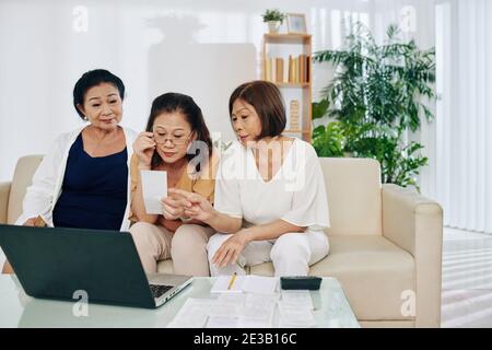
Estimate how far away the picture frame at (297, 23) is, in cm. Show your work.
Opposite edges: (286, 23), (306, 23)
Physical span ≈ 15.6 cm
Span in the image = 306 - 286 = 20 px
Focal length ≈ 510 px
Distance = focal length × physical span / span in the image = 510 × 15.6 / 20 = 397.8 cm
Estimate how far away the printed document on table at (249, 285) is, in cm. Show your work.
Opposite edges: (212, 284), (279, 285)
Physical span ≈ 16.7 cm
Span in the image = √((279 - 212)² + (285 - 284)²) = 67 px
Distance = focal length × physical span / span in the image = 510 × 16.7 / 67 = 127.1 cm
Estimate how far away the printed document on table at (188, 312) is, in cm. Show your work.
Opposite edges: (166, 327), (213, 300)
Physical span ≈ 11.3 cm
Span in the image = √((213 - 166)² + (327 - 300)²) = 54 px
Distance = focal length × physical span / span in the image = 510 × 11.3 / 54 = 106.7 cm
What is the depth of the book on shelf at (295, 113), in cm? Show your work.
Opposite edges: (294, 99), (294, 131)
Physical span ≈ 24.0 cm
Span in the image = 131 - 99 = 32 px
Distance = focal length × physical span / span in the image = 510 × 24.0 / 32 = 382.5 cm
